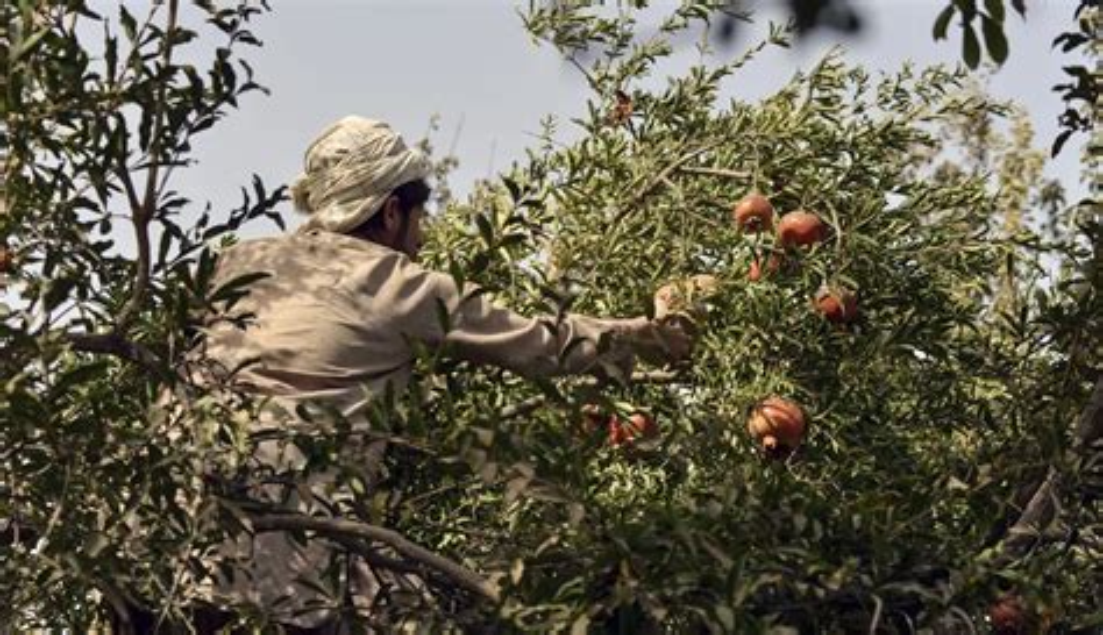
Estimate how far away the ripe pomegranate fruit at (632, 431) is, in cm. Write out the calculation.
Edges: (607, 432), (657, 425)
Physical size ≈ 10.5 cm
Apparent size = √((657 − 607)² + (432 − 425)²) = 50 px
Focal length ≈ 4520 px
Depth = focal length × physical size ÷ apparent size = 4520 × 10.5 ÷ 50 = 949.2 cm
